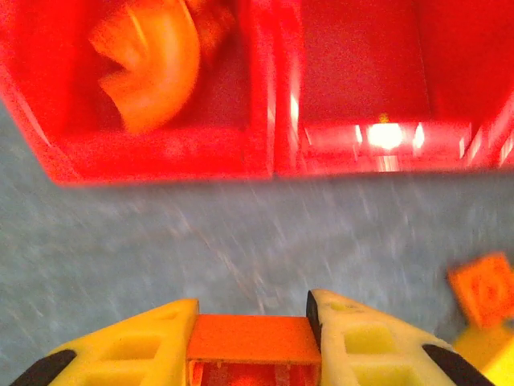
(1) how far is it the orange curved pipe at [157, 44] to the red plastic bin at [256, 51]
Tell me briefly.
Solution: About 0.074m apart.
